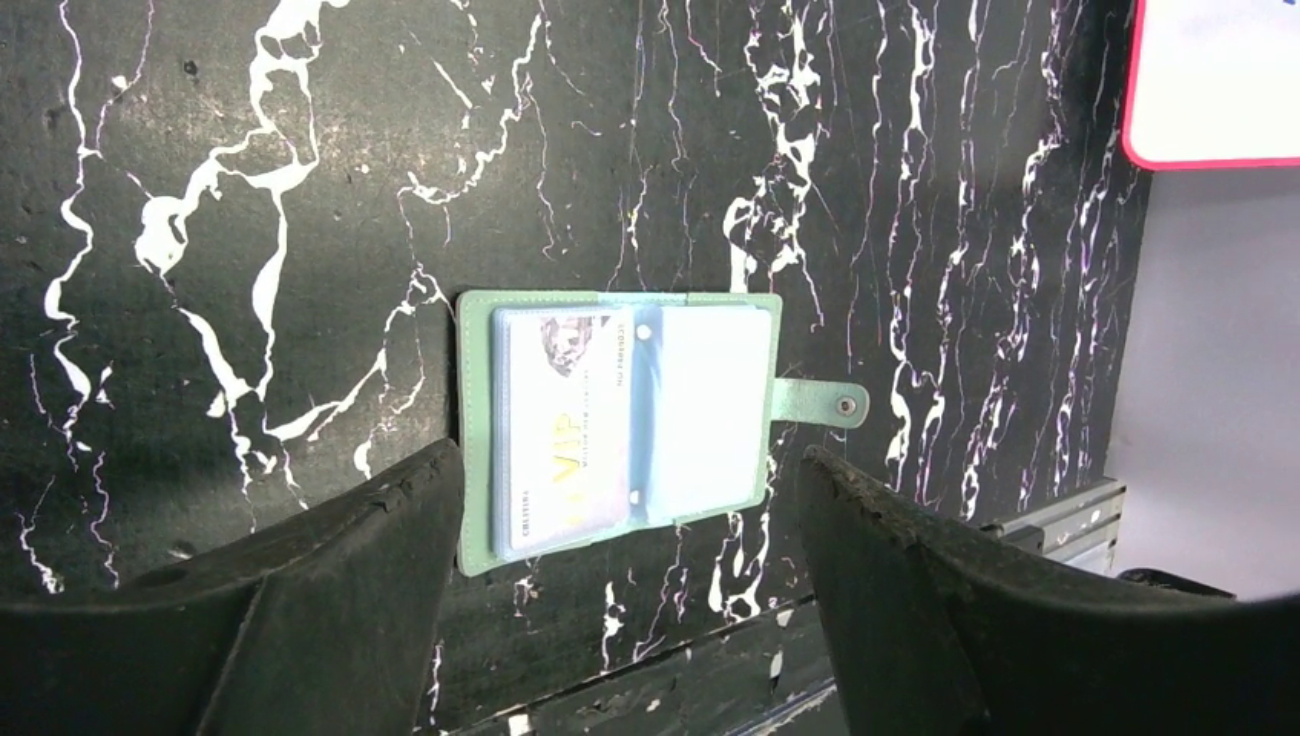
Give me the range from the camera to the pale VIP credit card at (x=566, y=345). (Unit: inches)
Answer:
roughly 9.7 inches
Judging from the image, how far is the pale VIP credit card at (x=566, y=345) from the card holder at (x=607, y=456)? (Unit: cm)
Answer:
roughly 5.0 centimetres
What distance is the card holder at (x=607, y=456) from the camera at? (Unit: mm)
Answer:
roughly 266 millimetres
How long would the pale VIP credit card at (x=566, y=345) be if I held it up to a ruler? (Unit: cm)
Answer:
roughly 9.1 centimetres
